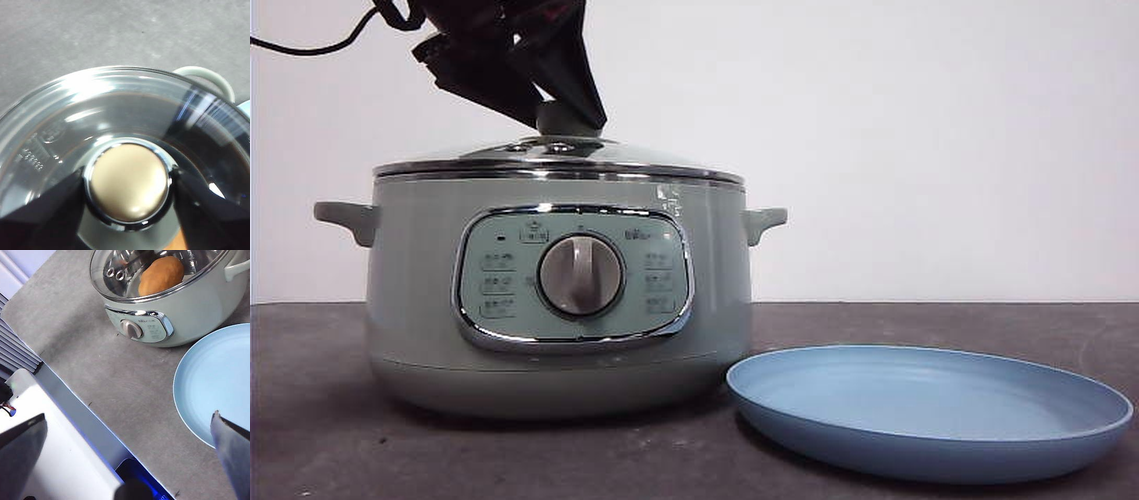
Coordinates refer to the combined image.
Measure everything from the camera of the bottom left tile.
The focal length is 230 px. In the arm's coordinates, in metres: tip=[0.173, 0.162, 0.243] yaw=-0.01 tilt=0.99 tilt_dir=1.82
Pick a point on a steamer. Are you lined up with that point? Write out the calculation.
Steamer: pixel (193, 307)
Going straight down, the gripper lands at: (191, 481)
Gap right in the picture ≈ 0.047 m
Gap up in the picture ≈ 0.209 m
Picture right, in the arm's axes = (cos(yaw), sin(yaw)) = (cos(-0.01), sin(-0.01)) = (1.000, -0.010)
Picture up, in the arm's axes = (-sin(yaw), cos(yaw)) = (0.010, 1.000)
Move = gap right × picture right + gap up × picture up = 0.047 × (1.000, -0.010) + 0.209 × (0.010, 1.000) = (0.049, 0.209) m
Goal = tip + move = (0.173, 0.162) + (0.049, 0.209) = (0.222, 0.371) m
Length of the move = √(0.049² + 0.209²) = 0.215 m
Lined up (within 0.02 m)? 0.215 ≥ 0.02, so no
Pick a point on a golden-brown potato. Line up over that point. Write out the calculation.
Golden-brown potato: pixel (161, 274)
Going straight down, the gripper lands at: (191, 481)
Gap right in the picture ≈ 0.009 m, after correcting for the viewing angle (in raw pixels, the point is left of the landing spot)
Gap up in the picture ≈ 0.287 m
Picture right, in the arm's axes = (cos(yaw), sin(yaw)) = (cos(-0.01), sin(-0.01)) = (1.000, -0.010)
Picture up, in the arm's axes = (-sin(yaw), cos(yaw)) = (0.010, 1.000)
Move = gap right × picture right + gap up × picture up = 0.009 × (1.000, -0.010) + 0.287 × (0.010, 1.000) = (0.012, 0.287) m
Goal = tip + move = (0.173, 0.162) + (0.012, 0.287) = (0.185, 0.449) m
Length of the move = √(0.012² + 0.287²) = 0.287 m
Already lined up (within 0.02 m)? 0.287 ≥ 0.02, so no
